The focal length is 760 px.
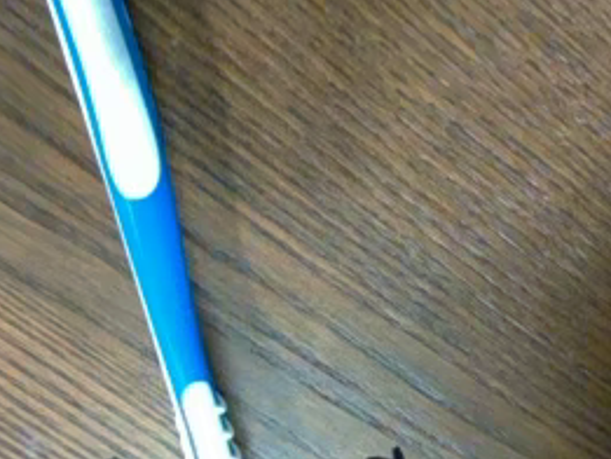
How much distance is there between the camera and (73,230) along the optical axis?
0.401 feet

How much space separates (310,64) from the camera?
0.12m

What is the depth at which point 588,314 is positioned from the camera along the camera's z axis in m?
0.14

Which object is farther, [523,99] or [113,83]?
[523,99]

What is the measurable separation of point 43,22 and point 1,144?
0.79 inches

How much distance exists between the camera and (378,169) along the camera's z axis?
0.422 feet

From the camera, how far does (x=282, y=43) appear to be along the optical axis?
4.76 inches

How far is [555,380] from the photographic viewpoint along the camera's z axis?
0.14 meters

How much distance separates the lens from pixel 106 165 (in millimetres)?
109

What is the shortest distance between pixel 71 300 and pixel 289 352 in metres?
0.04

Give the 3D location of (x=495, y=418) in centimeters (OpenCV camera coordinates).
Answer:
(3.5, 3.5, 14.3)

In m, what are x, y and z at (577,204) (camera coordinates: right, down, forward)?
(0.047, -0.004, 0.136)

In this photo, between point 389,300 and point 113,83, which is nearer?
point 113,83

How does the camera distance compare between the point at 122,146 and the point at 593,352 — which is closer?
the point at 122,146

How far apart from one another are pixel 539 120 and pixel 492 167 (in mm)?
11

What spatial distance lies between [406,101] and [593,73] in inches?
1.27

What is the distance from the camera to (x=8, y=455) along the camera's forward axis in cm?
12.9

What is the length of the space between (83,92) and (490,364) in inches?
3.38

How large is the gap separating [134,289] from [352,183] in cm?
4.1

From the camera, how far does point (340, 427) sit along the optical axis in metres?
0.14

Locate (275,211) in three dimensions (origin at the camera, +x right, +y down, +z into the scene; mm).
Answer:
(-5, -3, 127)
